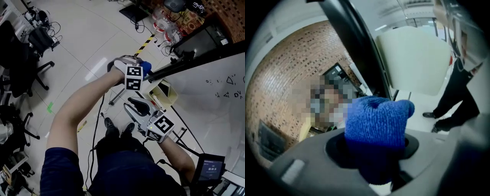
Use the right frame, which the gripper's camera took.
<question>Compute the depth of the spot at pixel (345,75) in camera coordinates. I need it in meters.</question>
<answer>Approx. 1.000 meters.</answer>
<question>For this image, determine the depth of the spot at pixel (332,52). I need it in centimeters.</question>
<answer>Approx. 101.5 centimeters.</answer>
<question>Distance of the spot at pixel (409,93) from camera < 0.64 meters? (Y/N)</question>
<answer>N.</answer>
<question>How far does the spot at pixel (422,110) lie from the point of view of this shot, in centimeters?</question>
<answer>Approx. 69.1 centimeters.</answer>
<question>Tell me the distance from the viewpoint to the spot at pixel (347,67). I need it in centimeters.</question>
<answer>Approx. 137.3 centimeters.</answer>
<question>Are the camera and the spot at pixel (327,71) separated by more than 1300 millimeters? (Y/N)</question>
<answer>N.</answer>
